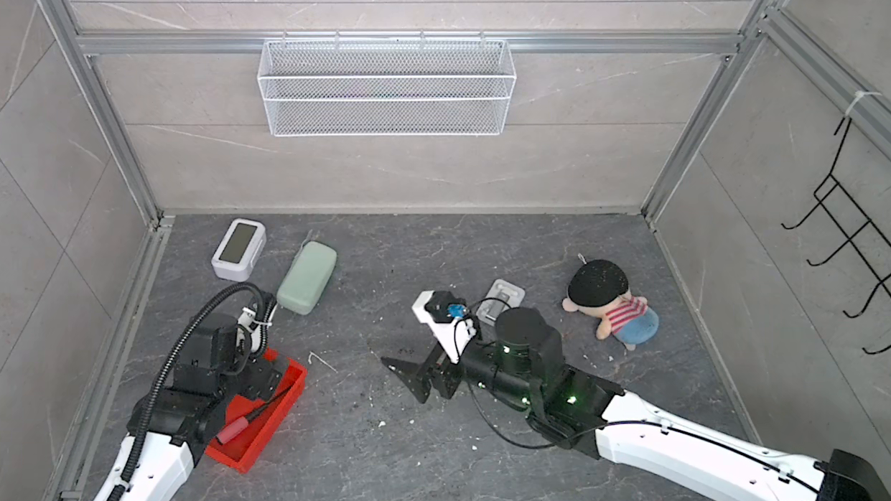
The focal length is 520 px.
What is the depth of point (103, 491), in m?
0.482
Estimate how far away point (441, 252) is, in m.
1.164
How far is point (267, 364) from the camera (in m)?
0.723
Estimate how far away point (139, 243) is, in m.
1.245
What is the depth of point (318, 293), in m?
1.059
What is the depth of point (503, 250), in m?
1.166
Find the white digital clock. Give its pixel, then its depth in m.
(242, 245), 1.116 m
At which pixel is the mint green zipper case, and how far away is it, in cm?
(301, 291), 104.7 cm
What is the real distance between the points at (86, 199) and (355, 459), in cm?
71.0
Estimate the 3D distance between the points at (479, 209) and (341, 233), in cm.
34.3
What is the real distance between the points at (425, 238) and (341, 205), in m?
0.228
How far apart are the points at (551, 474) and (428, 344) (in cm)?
30.4
